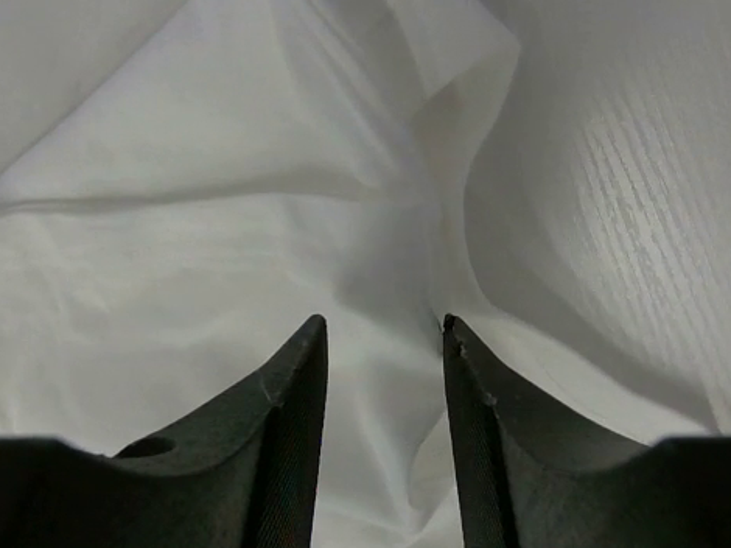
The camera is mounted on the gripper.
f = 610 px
The surface at 434,173 sits 16.9 cm from the camera.
The camera depth at the surface at 604,337 is 18.0 cm.
Measured in 3D, the distance from the surface at 425,447 to the surface at 262,284 is 7.4 cm.
From the camera's viewpoint, the farther of the surface at 262,284 and the surface at 448,182 is the surface at 262,284.
Measured in 3D, the distance from the surface at 683,461 to the surface at 139,137 is 18.4 cm.
In camera coordinates, the surface at 683,461 has a depth of 3.5 cm.
